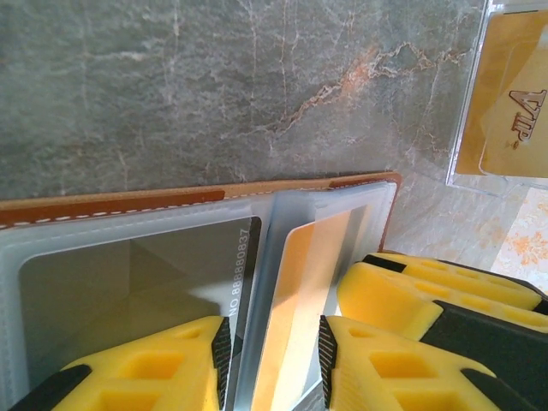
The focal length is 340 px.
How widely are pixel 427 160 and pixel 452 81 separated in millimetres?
39

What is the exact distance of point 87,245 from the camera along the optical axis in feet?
0.205

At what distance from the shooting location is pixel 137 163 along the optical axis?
0.221 feet

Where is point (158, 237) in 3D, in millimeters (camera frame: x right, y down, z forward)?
(-24, 7, 72)

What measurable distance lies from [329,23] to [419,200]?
5.14 inches

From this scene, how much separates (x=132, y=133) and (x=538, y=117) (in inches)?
7.69

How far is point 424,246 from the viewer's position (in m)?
0.229

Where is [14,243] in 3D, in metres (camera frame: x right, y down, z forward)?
(-0.042, 0.006, 0.055)

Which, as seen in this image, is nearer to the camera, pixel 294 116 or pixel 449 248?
pixel 294 116

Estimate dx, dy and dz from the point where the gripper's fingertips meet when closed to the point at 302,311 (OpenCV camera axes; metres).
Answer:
(0.010, 0.001, 0.022)

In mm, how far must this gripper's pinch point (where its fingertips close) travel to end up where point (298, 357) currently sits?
42

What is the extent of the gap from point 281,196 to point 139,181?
0.041m

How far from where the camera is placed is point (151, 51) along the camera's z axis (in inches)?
2.40

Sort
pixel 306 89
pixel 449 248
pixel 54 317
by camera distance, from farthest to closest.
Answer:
1. pixel 449 248
2. pixel 306 89
3. pixel 54 317

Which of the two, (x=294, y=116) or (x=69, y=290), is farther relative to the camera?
(x=294, y=116)

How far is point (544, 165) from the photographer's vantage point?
18.2cm

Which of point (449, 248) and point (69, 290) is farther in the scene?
point (449, 248)

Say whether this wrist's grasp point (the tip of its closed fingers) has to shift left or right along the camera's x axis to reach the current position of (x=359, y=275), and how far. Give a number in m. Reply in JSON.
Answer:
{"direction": "right", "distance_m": 0.030}

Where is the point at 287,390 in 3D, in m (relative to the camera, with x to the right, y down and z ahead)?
(0.007, 0.072, 0.131)

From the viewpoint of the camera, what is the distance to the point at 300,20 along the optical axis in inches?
3.24

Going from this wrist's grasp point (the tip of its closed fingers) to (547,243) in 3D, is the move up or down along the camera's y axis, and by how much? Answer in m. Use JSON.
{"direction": "down", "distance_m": 0.026}

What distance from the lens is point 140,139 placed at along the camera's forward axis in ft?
0.216

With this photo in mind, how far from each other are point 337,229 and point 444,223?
0.550 ft

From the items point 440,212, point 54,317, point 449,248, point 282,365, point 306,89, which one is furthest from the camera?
point 449,248

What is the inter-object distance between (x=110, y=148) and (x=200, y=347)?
1.73 inches

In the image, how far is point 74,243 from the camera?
6.1 centimetres

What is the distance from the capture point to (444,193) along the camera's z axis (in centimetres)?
21.8
